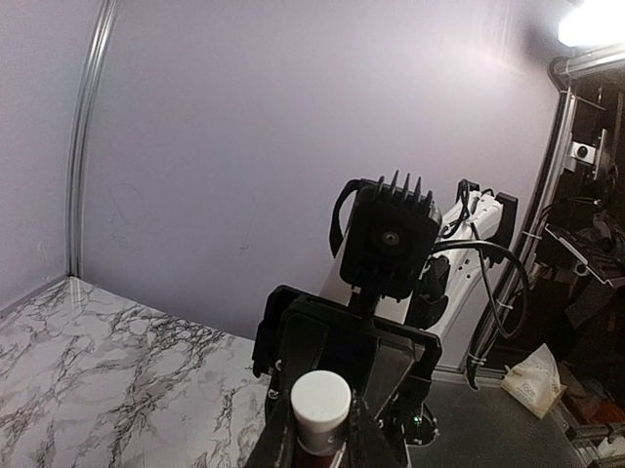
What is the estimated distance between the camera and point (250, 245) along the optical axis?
66.1 cm

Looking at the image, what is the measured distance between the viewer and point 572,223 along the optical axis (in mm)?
557

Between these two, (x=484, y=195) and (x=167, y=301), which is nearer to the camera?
(x=484, y=195)

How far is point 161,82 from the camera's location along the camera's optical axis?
57.9 cm

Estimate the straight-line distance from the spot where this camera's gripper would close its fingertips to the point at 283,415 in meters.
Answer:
0.018

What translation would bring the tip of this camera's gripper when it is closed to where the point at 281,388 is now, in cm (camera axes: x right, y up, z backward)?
(-1.7, -1.0, -3.7)

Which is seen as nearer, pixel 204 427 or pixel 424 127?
pixel 204 427

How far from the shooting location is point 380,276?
0.477 feet

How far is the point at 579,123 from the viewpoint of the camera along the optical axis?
1.687 ft

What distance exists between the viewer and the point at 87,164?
632 millimetres

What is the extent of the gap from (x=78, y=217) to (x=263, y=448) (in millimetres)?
831

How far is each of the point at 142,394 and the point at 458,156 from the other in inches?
27.37

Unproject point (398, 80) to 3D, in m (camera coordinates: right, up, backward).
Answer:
(0.150, 0.300, -0.556)

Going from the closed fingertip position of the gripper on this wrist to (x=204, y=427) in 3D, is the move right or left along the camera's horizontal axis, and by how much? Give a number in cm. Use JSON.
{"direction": "left", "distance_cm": 16.6}

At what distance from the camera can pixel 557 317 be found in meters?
1.088

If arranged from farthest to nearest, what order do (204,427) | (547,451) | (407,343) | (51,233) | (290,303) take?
(51,233) → (547,451) → (204,427) → (290,303) → (407,343)

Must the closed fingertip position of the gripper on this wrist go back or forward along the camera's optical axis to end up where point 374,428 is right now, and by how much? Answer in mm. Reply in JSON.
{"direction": "back", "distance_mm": 22}

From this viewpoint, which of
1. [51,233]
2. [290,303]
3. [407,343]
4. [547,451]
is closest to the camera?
[407,343]

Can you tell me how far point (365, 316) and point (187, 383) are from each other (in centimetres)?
43.6

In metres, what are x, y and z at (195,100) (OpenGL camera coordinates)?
(-0.245, 0.280, -0.588)

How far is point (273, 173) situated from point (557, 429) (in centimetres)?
83.5

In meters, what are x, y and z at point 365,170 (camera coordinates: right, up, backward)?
(0.088, 0.133, -0.607)

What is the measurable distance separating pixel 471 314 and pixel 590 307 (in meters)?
0.879

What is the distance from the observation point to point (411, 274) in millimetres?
139

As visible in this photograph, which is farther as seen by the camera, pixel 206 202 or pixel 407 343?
pixel 206 202

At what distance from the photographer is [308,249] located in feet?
2.150

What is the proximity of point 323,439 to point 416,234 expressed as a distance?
0.084 metres
